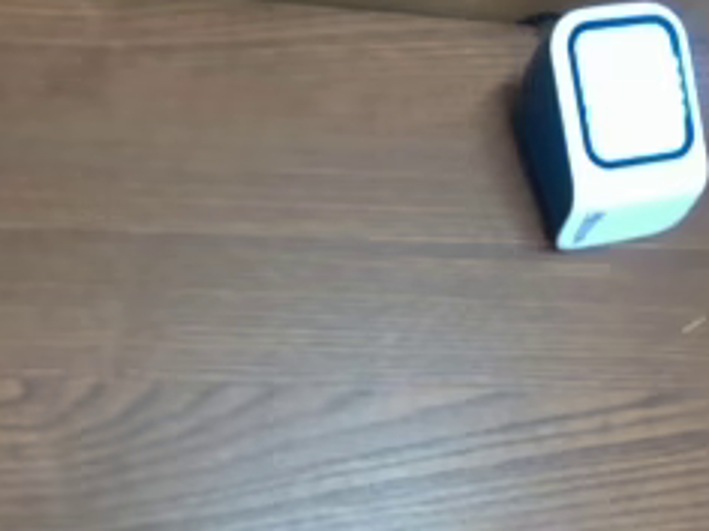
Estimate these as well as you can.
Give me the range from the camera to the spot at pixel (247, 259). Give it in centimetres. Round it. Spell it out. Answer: fifty-seven centimetres
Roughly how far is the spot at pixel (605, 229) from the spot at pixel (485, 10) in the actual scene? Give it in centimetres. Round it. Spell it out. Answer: eighteen centimetres
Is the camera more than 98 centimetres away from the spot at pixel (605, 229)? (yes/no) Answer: no
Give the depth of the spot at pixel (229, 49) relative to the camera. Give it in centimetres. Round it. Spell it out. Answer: sixty-two centimetres
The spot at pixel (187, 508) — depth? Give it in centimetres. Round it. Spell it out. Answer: fifty centimetres
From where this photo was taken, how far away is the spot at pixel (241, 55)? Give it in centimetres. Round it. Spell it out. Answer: sixty-two centimetres
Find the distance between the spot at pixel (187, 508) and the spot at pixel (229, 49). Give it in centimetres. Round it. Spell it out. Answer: twenty-nine centimetres
